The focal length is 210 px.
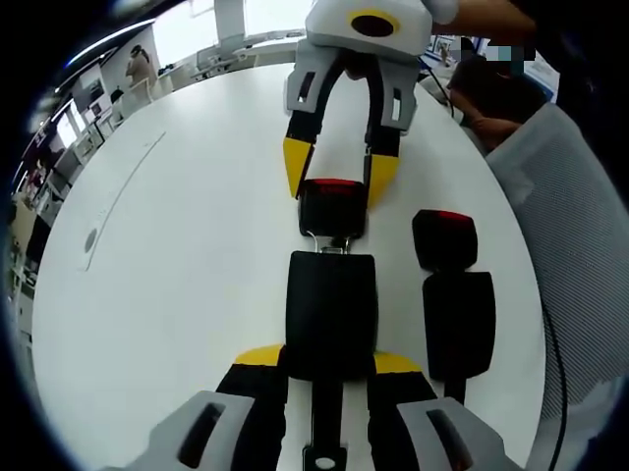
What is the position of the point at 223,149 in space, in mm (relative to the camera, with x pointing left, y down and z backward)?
(127, -128, -219)

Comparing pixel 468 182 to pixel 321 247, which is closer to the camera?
pixel 321 247

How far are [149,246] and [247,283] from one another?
0.411 feet

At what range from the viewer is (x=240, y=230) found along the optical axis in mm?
167

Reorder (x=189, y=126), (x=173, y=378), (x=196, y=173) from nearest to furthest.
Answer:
(x=173, y=378)
(x=196, y=173)
(x=189, y=126)

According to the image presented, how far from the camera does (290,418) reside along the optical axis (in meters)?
0.10

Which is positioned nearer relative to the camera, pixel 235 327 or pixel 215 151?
pixel 235 327

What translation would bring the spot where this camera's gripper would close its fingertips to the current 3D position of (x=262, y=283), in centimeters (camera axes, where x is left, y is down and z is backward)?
(4.9, -3.5, -3.2)

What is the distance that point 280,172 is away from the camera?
19.7 cm

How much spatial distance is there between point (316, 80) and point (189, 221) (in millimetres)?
170

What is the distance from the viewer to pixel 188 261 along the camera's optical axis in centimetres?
15.3

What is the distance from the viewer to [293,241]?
162 mm

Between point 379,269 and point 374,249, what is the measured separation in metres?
0.02

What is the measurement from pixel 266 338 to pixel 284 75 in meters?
0.54

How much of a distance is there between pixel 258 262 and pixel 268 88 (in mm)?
378

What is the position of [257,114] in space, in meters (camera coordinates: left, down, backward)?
(0.104, -0.211, -0.260)

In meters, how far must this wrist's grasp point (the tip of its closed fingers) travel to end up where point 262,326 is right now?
0.05

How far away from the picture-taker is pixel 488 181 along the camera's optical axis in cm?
21.0

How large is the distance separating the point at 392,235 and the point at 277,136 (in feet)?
0.60

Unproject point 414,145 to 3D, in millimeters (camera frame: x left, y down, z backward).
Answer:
(-116, -135, -227)

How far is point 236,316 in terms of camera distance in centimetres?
13.6

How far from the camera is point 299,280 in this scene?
0.12 meters

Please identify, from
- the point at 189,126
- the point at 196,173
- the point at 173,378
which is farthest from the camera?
the point at 189,126

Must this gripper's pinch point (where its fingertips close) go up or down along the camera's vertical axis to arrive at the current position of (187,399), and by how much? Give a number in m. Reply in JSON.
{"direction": "down", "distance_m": 0.056}

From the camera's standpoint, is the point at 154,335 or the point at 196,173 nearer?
the point at 154,335

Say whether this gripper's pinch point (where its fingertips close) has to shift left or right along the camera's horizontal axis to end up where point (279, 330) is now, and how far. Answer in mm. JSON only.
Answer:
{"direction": "left", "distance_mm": 34}

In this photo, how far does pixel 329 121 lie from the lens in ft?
0.81
